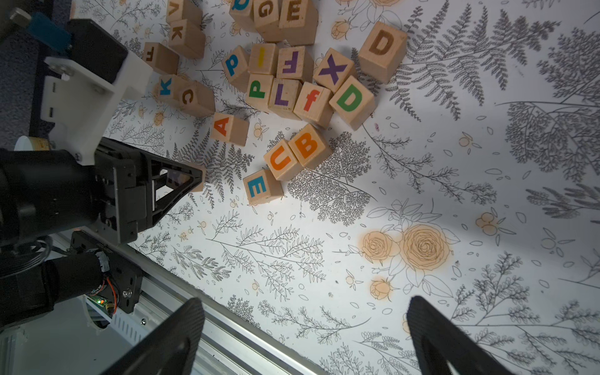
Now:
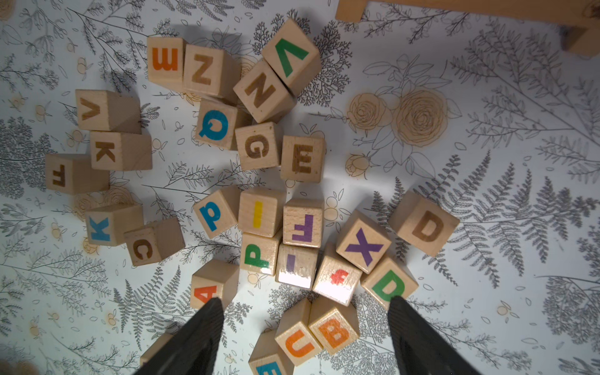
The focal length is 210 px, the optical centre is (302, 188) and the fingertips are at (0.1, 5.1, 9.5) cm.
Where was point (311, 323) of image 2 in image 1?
[290, 139]
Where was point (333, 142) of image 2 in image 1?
[324, 15]
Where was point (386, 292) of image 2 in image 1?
[347, 104]
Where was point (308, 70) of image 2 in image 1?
out of view
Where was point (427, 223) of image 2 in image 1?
[381, 40]
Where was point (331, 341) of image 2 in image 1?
[303, 152]
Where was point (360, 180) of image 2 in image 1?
[342, 41]
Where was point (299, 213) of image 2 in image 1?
[288, 51]
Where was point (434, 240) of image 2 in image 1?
[386, 52]
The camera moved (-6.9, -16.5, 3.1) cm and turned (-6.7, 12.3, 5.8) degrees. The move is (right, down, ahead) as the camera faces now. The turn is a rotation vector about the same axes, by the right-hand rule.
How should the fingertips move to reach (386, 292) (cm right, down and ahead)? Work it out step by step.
Same point in image 1: (347, 104)
Lens distortion: small
With the camera's turn undone = (347, 104) rotated by (6.7, -12.3, -5.8) degrees = (292, 74)
Parallax in y = 74 - 292 = -218 px
Pixels from centre = 74 - 188 = -114 px
Depth = (focal length * move down - pixels from centre * move ahead) / parallax = (210 * (-16.5) - (-114) * 3.1) / (-218) = (-3465 - (-353.4)) / (-218) = -3111.6 / (-218) = 14.3 cm
Right of the camera ~ 5.7 cm
Down from the camera ~ 6.6 cm
Offset = (right, down, depth) - fingertips = (5.7, 6.6, 14.3) - (0.1, 5.1, 9.5) = (5.6, 1.5, 4.8) cm
Would the fingertips close on that exact spot? no
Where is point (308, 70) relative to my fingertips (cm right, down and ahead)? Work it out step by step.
Same point in image 1: out of view, so can't triangulate
Estimated depth ~ 14.8 cm
Right of the camera ~ 0.4 cm
Down from the camera ~ -7.8 cm
Offset = (right, down, depth) - fingertips = (0.4, -7.8, 14.8) - (0.1, 5.1, 9.5) = (0.3, -12.9, 5.3) cm
Would the fingertips close on that exact spot? no
